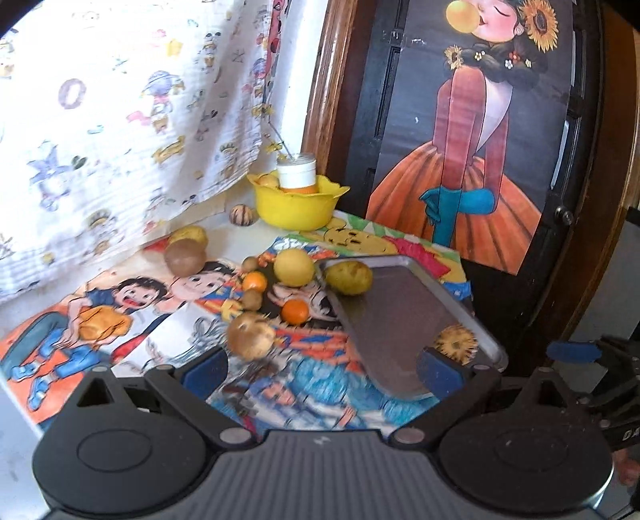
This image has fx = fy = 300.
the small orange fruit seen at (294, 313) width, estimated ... 3.4 centimetres
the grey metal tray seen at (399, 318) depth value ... 41.0 centimetres
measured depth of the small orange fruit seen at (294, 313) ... 35.8 centimetres
